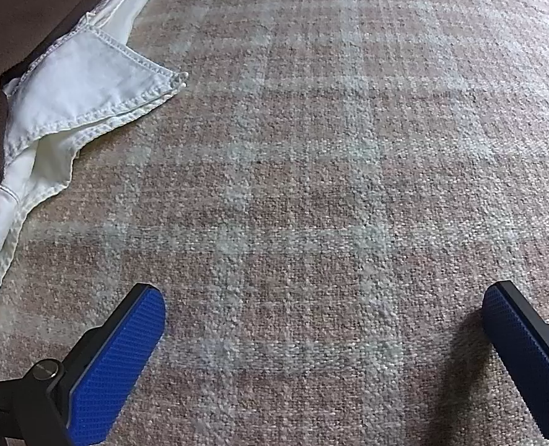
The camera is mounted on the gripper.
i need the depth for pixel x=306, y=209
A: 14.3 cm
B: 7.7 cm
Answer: A: 14.3 cm
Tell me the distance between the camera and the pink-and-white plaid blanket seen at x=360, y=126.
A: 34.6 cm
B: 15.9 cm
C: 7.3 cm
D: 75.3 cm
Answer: B: 15.9 cm
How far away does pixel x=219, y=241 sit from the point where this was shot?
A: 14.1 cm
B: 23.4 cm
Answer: A: 14.1 cm
